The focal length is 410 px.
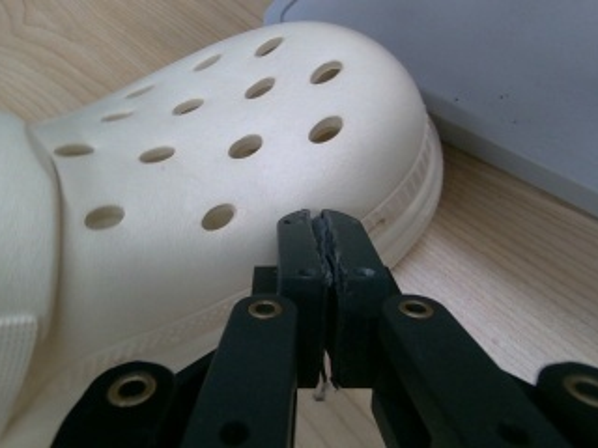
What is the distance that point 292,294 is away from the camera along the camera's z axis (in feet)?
0.252

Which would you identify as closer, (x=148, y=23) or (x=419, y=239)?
(x=419, y=239)

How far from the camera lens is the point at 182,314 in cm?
9.2

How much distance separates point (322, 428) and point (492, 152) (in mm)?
121

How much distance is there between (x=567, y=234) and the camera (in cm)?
14.7

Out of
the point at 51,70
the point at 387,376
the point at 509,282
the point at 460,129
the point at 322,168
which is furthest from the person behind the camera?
the point at 51,70

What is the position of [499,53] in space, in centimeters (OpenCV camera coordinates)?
(8.6, -7.4, 17.7)

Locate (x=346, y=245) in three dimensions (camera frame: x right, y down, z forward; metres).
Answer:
(0.010, 0.005, 0.086)

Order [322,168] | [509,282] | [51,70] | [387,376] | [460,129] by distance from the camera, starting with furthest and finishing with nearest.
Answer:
[51,70] > [460,129] > [509,282] > [322,168] > [387,376]

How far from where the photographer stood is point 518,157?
155mm

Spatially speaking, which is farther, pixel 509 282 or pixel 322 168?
pixel 509 282

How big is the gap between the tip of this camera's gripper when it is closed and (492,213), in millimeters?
82

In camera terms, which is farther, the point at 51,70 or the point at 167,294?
the point at 51,70

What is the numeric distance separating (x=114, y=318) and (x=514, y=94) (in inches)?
6.57

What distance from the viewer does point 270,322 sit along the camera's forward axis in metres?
0.067

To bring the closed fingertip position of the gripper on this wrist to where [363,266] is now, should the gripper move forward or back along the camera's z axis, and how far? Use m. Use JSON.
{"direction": "back", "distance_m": 0.033}

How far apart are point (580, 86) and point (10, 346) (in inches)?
8.16

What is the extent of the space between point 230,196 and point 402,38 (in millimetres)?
141

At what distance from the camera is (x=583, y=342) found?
13.2cm

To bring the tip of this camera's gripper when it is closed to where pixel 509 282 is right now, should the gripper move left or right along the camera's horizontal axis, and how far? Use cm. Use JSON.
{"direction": "right", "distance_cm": 6.9}

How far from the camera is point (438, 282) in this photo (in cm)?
14.8

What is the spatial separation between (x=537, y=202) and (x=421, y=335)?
11.5 centimetres

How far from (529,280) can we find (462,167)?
5.1 centimetres

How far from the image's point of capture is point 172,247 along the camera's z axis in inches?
3.54

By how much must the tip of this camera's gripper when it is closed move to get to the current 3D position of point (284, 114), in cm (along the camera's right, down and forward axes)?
(-0.8, -3.8, 0.4)

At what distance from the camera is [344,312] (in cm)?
7.6

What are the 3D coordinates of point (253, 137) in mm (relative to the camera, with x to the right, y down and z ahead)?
(-13, -24, 113)
